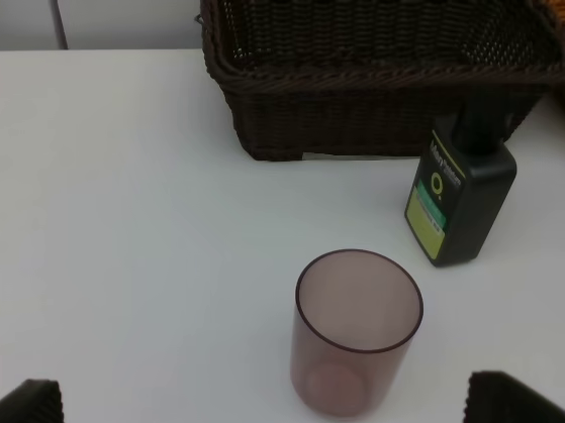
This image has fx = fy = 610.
1. Figure out the distance from the fingertips to the bottle. Give it in cm. Round it.
about 31 cm
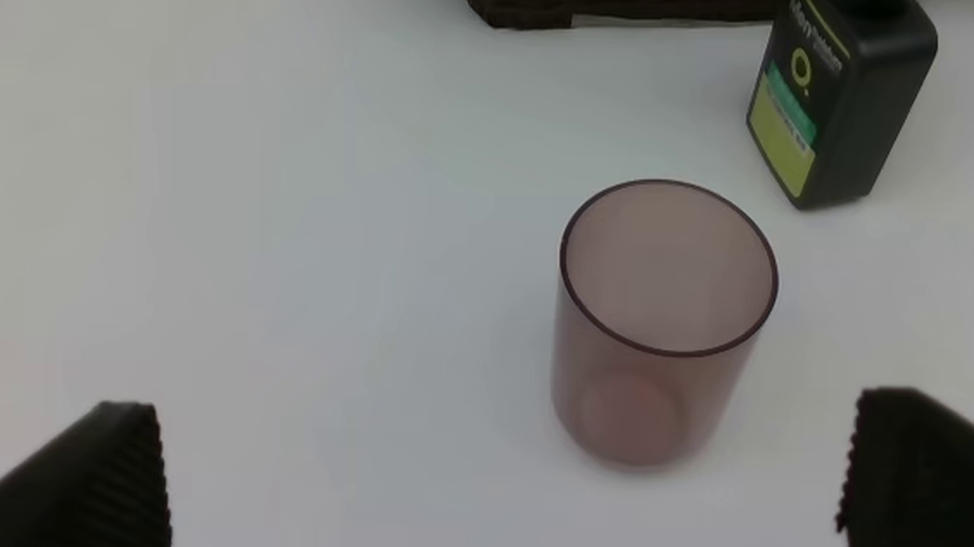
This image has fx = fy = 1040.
2. Figure out the distance from the fingertips to the cup. Give it in cm. Round it.
about 26 cm
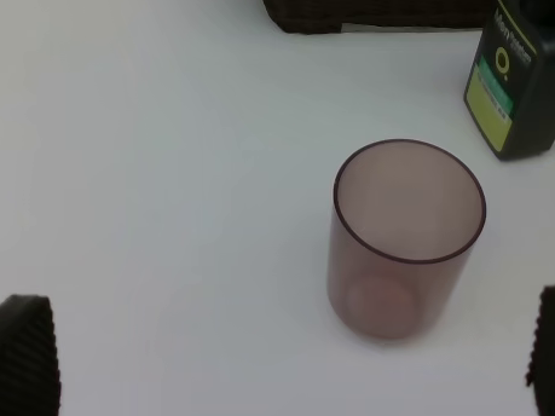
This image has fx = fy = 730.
3. Figure out the distance from the fingertips to the bottle. Give it in cm. Round it.
about 31 cm
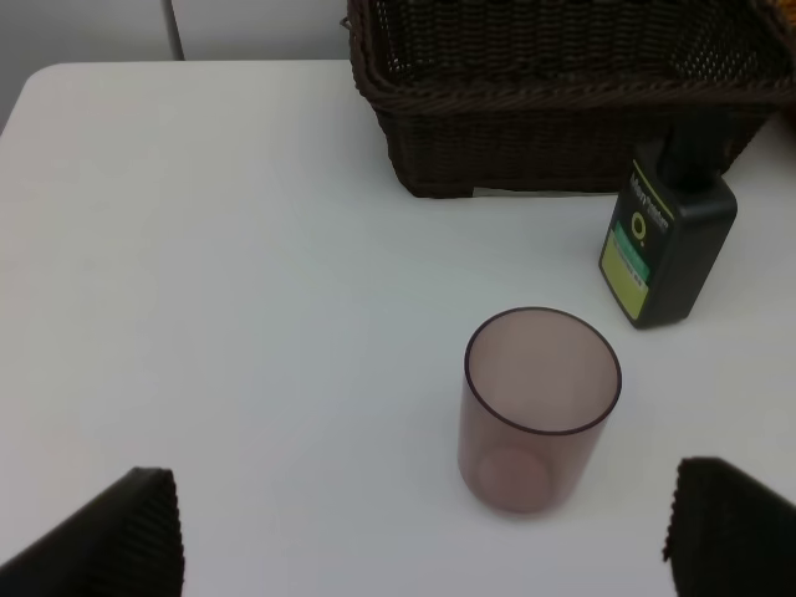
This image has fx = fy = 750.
4. Figure out the distance from the fingertips to the cup. Give it in cm. Round it.
about 26 cm
